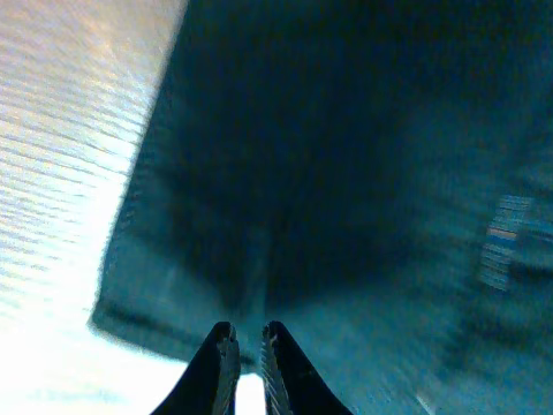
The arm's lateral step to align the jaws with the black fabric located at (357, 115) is 3 cm to the right.
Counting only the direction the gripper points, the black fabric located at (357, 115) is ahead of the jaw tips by 4 cm.
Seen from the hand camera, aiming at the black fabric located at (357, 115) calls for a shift up.
